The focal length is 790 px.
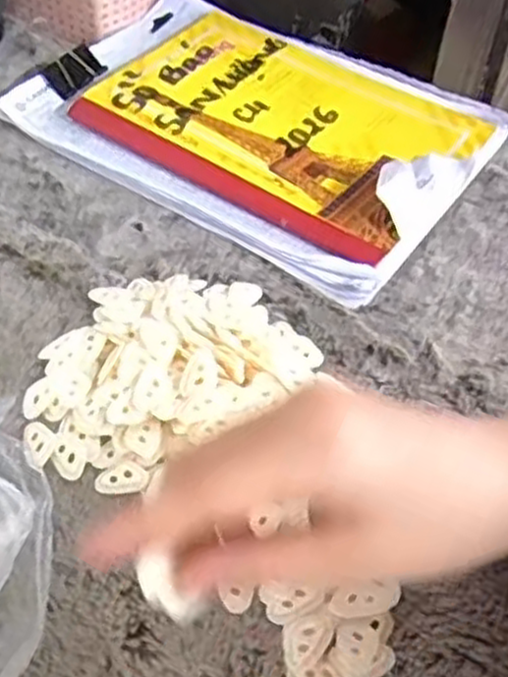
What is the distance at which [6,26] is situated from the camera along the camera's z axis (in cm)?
63.7

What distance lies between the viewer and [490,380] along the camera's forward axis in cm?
42.2

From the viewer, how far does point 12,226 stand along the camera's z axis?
0.475m

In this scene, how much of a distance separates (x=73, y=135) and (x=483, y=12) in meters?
0.846

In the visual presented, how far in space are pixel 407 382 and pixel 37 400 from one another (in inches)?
7.55

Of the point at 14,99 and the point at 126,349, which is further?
the point at 14,99

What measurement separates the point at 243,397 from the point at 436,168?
8.64 inches

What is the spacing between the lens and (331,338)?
0.435m

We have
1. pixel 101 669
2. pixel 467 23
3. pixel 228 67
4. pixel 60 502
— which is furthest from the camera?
pixel 467 23

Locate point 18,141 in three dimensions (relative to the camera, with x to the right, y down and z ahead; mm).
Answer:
(-161, -135, 532)

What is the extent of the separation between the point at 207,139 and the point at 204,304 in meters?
0.143

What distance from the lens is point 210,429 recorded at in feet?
1.235

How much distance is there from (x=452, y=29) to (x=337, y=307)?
0.914 meters

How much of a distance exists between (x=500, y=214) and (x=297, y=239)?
0.458 ft

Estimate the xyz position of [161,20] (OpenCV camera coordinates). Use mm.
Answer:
(-74, -255, 629)

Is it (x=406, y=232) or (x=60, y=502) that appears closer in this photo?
(x=60, y=502)

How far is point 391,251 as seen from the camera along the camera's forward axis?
46.6 centimetres

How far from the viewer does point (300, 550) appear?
0.245 metres

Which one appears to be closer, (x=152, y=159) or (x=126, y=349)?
(x=126, y=349)

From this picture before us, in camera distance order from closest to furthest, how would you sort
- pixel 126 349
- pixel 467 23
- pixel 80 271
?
pixel 126 349 < pixel 80 271 < pixel 467 23

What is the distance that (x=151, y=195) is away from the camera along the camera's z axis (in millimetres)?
504

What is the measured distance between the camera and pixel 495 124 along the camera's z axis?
54.9 cm

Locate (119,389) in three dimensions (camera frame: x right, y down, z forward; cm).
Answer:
(-6.8, 2.6, 39.3)
